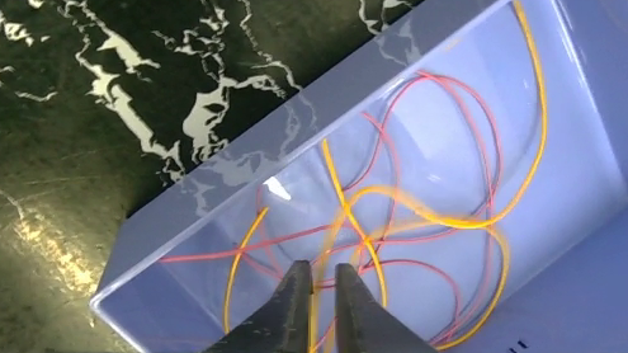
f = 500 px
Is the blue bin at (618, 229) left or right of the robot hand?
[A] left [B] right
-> [B] right
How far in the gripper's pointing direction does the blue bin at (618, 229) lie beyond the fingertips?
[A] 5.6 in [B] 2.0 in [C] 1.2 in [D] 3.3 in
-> [D] 3.3 in
